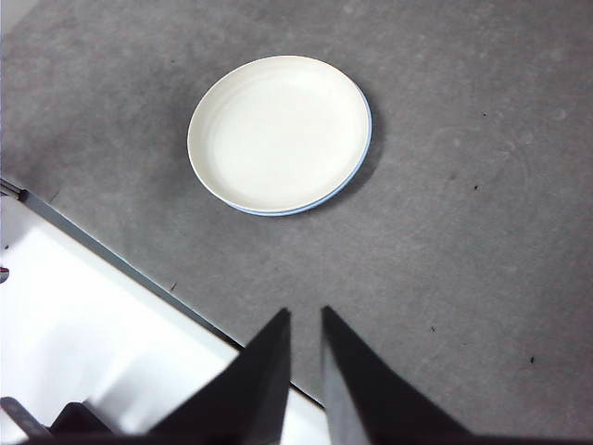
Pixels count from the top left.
<question>Given pixel (108, 418) and pixel (134, 188), return the one farther from the camera. Answer in a sentence.</question>
<answer>Checking pixel (108, 418) against pixel (134, 188), the farther from the camera turns out to be pixel (134, 188).</answer>
<question>How far into the scene is pixel (106, 128), counting from the camera (millimeters)? Answer in a sentence.</question>
<answer>The camera sees pixel (106, 128) at a depth of 560 millimeters.</answer>
<question>How far off is pixel (478, 395) from pixel (162, 276) (millimeters)? Answer in a sentence.</question>
<answer>As the crow flies, pixel (162, 276) to pixel (478, 395) is 329 millimeters.</answer>
<question>Estimate the distance that separates pixel (263, 401) and pixel (134, 188). (Unit: millimeters) Answer in a sentence.</question>
<answer>The distance separating pixel (263, 401) and pixel (134, 188) is roughly 481 millimeters.</answer>
<question>Depth reading at pixel (478, 395) (millimeters)? Answer in a sentence.</question>
<answer>The camera is separated from pixel (478, 395) by 349 millimeters.</answer>
<question>Measure pixel (108, 418) to pixel (106, 128), straight line. (Unit: millimeters) Answer in a sentence.</question>
<answer>The actual distance between pixel (108, 418) and pixel (106, 128) is close to 358 millimeters.</answer>
